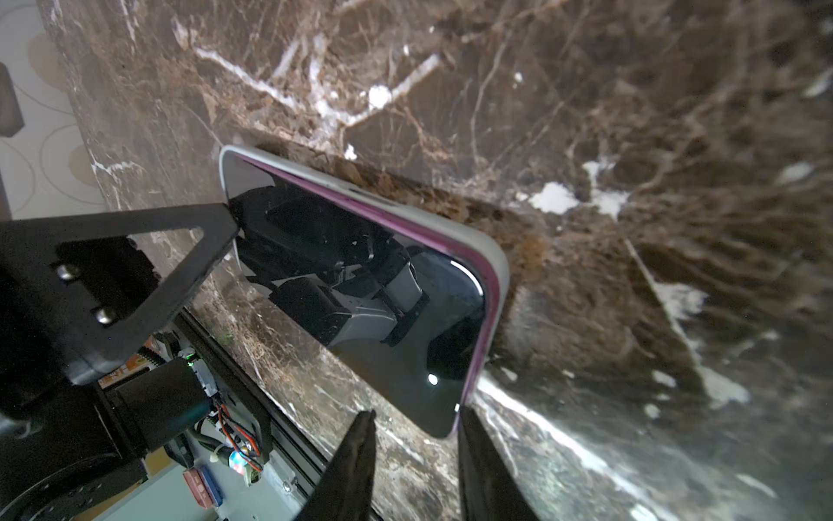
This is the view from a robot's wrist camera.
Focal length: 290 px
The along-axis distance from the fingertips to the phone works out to 23 mm.
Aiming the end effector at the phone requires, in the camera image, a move up.
